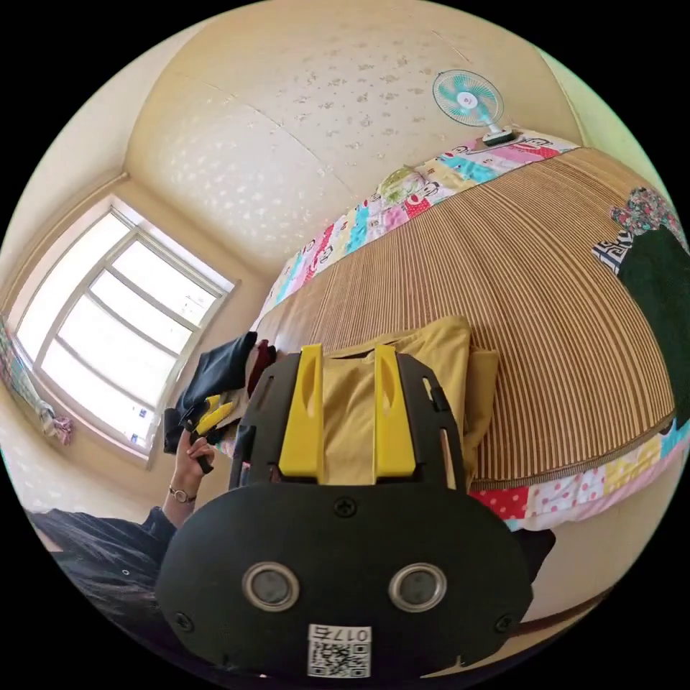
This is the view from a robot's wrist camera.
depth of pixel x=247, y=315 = 1700 millimetres
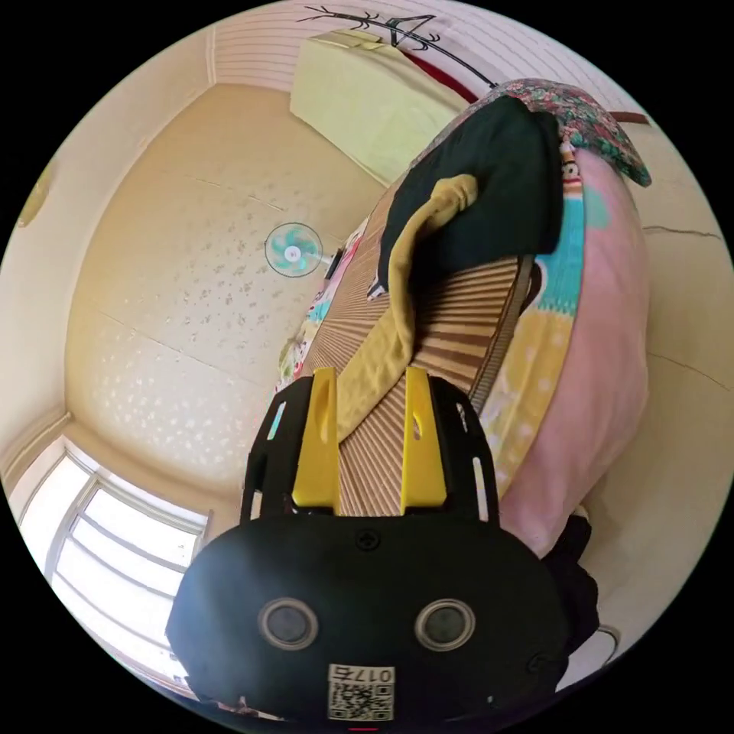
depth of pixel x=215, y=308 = 1280 millimetres
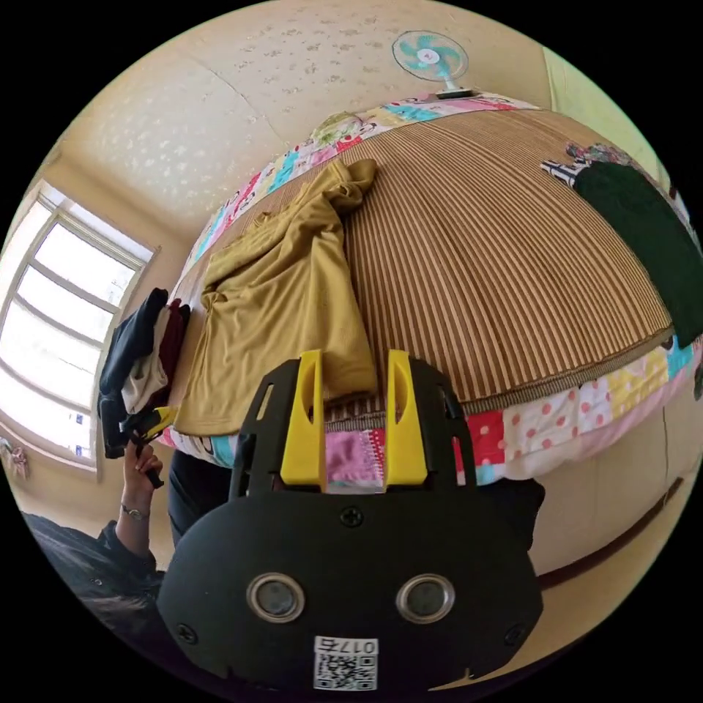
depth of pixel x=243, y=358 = 266 millimetres
